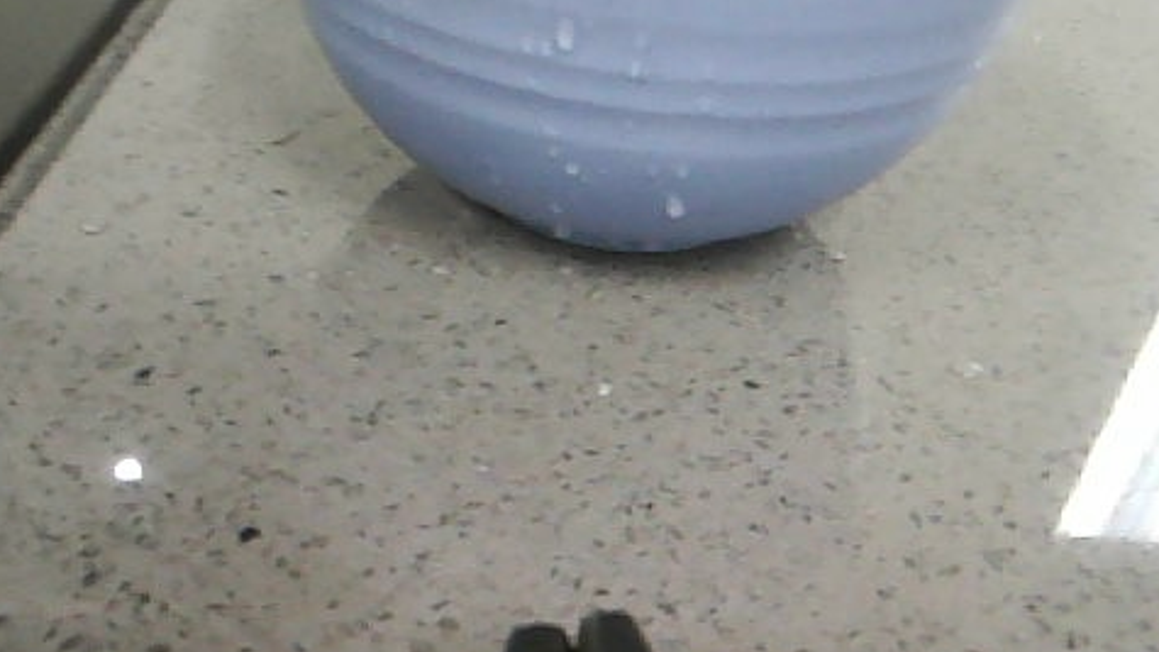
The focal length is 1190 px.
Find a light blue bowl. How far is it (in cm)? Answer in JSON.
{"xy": [652, 35], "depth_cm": 17.7}
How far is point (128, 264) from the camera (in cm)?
22.1
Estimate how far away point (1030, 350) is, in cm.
23.4
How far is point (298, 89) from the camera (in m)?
0.286
